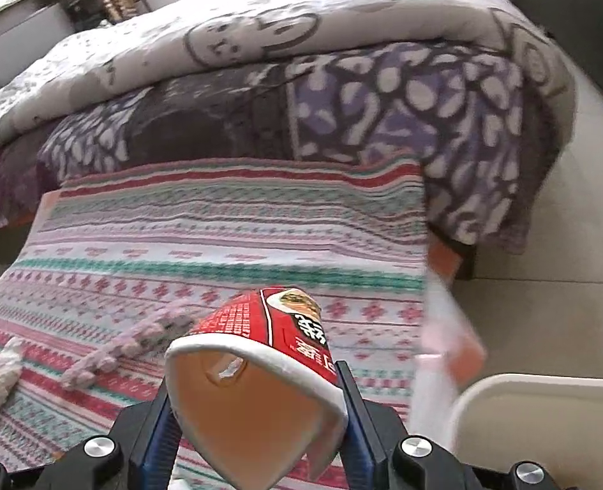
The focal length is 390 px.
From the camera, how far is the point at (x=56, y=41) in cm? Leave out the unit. 176.0
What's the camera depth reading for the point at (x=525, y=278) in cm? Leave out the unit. 56.8
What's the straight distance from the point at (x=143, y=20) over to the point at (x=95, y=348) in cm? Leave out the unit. 176.0
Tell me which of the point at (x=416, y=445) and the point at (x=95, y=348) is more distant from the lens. point at (x=95, y=348)
